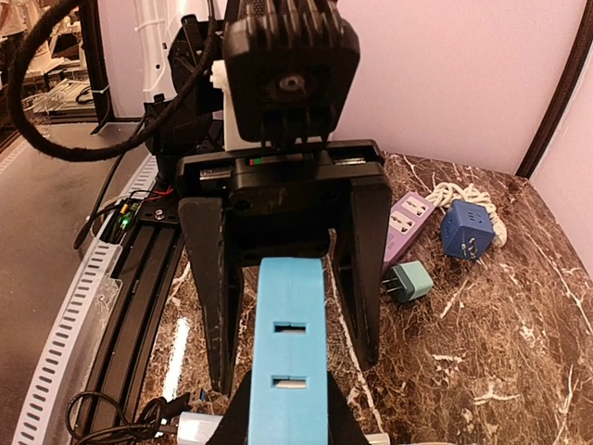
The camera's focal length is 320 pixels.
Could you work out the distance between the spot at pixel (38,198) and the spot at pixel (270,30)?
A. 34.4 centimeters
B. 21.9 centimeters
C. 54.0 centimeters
C. 54.0 centimeters
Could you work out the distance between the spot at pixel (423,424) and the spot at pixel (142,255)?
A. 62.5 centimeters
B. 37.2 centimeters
B. 37.2 centimeters
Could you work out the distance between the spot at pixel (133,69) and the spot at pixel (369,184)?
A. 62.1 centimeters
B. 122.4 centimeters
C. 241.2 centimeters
A. 62.1 centimeters
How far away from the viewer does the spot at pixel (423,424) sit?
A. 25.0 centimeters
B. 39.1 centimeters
A. 25.0 centimeters
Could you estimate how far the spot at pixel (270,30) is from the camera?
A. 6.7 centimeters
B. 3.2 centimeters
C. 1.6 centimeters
A. 6.7 centimeters
